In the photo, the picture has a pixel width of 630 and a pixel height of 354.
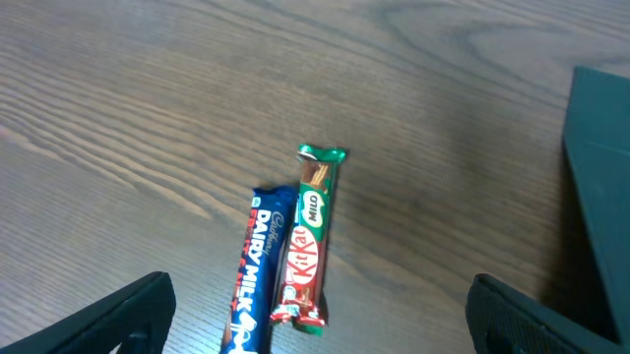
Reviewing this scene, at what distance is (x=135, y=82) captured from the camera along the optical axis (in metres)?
0.318

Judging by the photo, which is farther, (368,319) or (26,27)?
(26,27)

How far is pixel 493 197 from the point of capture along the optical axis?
10.23 inches

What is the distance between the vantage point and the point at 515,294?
7.7cm

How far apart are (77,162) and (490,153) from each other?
371 mm

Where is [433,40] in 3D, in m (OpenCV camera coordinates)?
(0.114, -0.134, 0.312)

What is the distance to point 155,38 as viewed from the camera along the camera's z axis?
1.097 ft

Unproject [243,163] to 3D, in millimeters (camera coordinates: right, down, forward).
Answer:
(-65, -12, 283)

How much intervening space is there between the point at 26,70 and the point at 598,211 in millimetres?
527

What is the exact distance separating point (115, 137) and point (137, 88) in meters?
0.054

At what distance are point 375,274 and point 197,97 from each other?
0.230 meters

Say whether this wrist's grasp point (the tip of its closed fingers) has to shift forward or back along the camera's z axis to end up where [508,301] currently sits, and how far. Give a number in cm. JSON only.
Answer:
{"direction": "back", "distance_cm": 2.0}

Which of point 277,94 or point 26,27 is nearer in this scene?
point 277,94

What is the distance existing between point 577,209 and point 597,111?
0.095 metres

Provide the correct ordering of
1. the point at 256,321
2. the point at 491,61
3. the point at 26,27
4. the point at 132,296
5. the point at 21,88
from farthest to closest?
the point at 26,27 > the point at 21,88 > the point at 491,61 > the point at 256,321 > the point at 132,296

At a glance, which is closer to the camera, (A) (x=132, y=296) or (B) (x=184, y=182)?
(A) (x=132, y=296)

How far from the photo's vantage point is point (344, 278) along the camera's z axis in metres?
0.247

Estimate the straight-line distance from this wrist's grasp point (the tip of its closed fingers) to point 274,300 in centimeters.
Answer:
15.1

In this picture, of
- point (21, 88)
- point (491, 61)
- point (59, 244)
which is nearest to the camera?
point (59, 244)

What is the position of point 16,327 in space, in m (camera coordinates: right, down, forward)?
(-0.237, 0.119, 0.250)

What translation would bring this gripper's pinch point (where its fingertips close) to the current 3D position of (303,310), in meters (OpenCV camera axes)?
(-0.009, 0.061, 0.133)

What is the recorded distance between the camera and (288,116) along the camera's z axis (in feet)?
0.968

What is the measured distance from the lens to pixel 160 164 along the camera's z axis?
28.7 centimetres

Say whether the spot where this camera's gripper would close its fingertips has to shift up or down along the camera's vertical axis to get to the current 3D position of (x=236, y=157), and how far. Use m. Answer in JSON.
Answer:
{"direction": "up", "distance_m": 0.051}

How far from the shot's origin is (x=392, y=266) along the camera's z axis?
0.248 meters

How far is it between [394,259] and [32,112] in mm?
371

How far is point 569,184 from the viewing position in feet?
0.850
